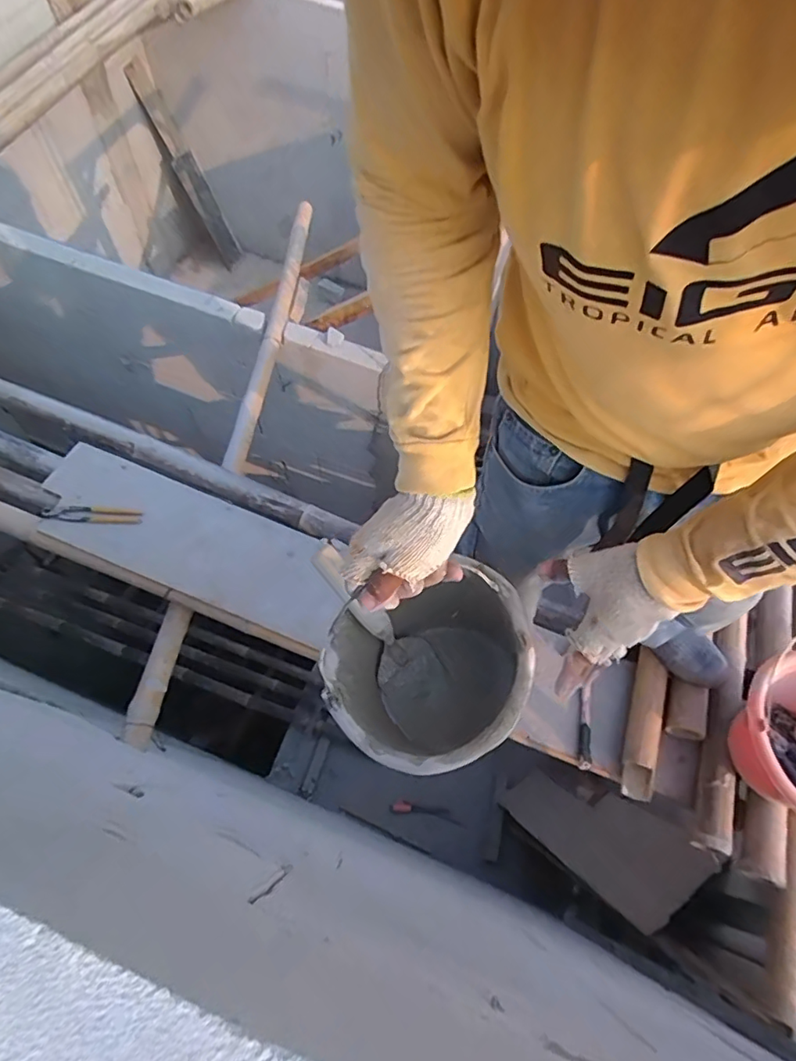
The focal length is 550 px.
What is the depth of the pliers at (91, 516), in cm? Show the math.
Edges: (43, 512), (142, 518)
Real size parallel to the image plane ~ 23.7 cm
Size in pixels = sqrt((142 - 43)**2 + (518 - 512)**2) = 99 px
Distance from the camera = focal length * real size / size in pixels = 550 * 23.7 / 99 = 131.7 cm
